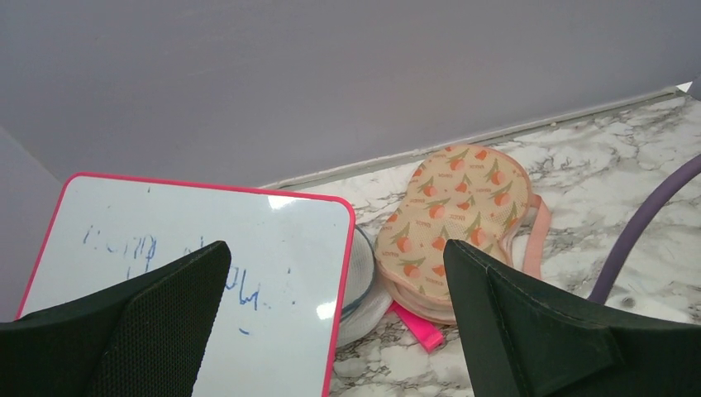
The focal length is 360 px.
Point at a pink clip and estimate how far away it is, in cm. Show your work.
Position in the image: (429, 337)
Edges: (395, 302), (438, 346)
Size in pixels = √((438 - 395)² + (346 - 302)²) = 62 px
True size ≈ 7.3 cm
Distance = focal length × true size / size in pixels = 360 × 7.3 / 62 = 42.4 cm
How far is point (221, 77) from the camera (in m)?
0.533
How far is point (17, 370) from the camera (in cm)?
5.5
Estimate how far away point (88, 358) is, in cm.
6.9
